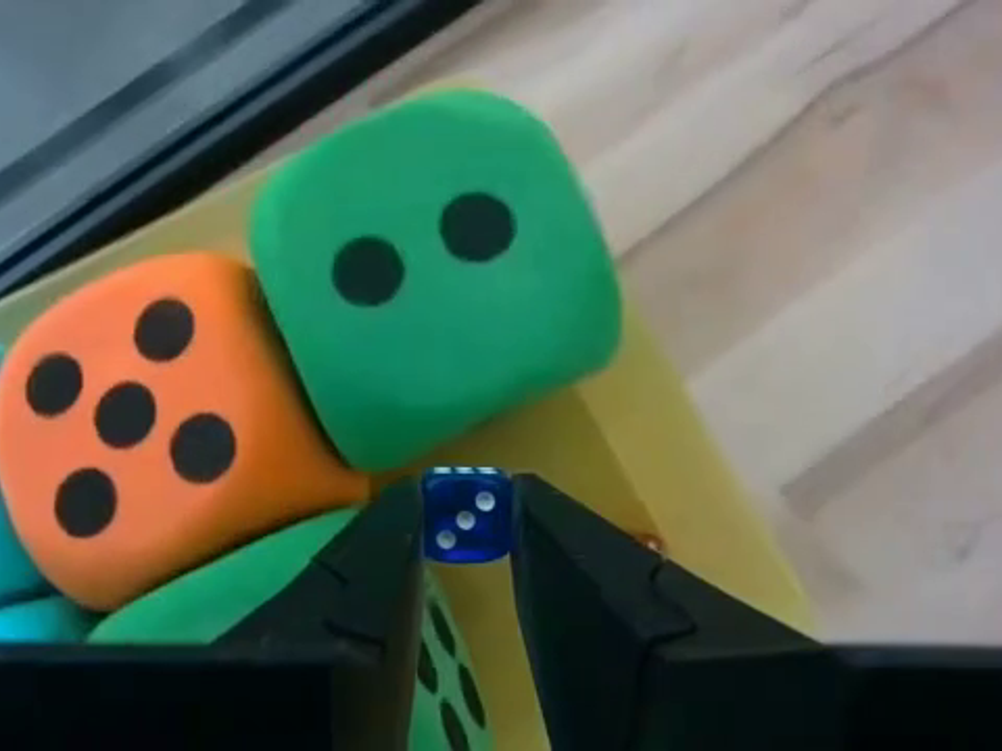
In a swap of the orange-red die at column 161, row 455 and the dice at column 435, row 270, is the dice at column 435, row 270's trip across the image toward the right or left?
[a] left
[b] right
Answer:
[a] left
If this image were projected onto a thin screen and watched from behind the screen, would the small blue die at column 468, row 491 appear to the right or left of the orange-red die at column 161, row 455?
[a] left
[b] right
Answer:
[a] left
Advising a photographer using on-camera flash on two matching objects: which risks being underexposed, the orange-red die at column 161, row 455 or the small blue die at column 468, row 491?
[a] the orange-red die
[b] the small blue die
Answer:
[a] the orange-red die
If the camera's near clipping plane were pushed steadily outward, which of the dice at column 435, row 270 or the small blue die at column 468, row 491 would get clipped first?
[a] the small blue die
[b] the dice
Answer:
[a] the small blue die
